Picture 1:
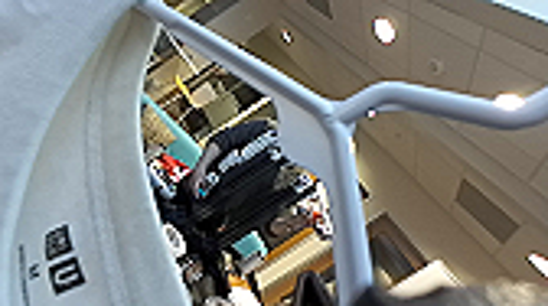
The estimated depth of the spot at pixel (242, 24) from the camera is 12 ft.
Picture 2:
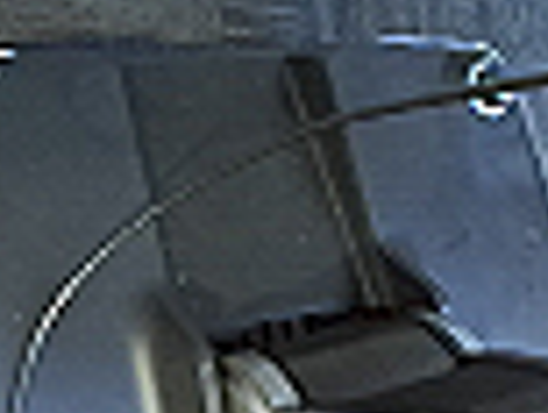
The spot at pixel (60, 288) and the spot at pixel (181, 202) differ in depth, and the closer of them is the spot at pixel (60, 288).
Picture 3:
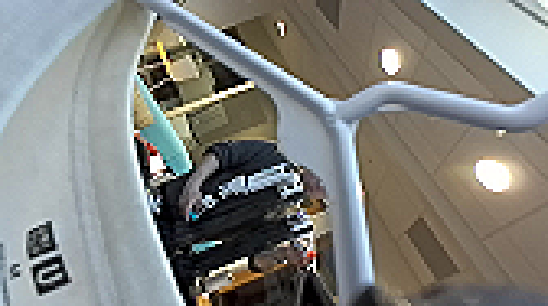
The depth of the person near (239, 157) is 4 ft.
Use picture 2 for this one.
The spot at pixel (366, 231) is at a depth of 2 ft.
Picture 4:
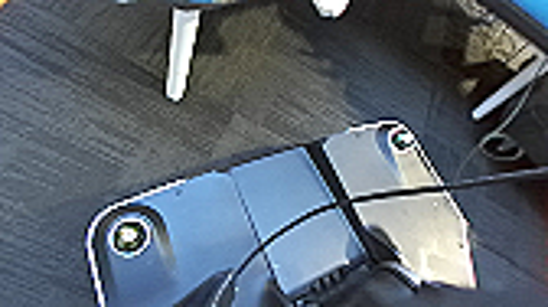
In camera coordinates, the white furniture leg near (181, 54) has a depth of 2 ft.
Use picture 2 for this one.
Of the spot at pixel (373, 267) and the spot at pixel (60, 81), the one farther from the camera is the spot at pixel (373, 267).
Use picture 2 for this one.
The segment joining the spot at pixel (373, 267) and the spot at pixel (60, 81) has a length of 1 ft.
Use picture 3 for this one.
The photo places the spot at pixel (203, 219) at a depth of 4 ft.
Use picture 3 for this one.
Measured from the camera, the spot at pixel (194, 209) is 4 ft away.
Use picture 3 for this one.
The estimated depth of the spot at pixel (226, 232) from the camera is 4 ft.
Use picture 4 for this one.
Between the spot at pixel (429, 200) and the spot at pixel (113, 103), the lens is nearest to the spot at pixel (429, 200).
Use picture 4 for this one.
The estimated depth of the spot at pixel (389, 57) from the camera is 4 ft.
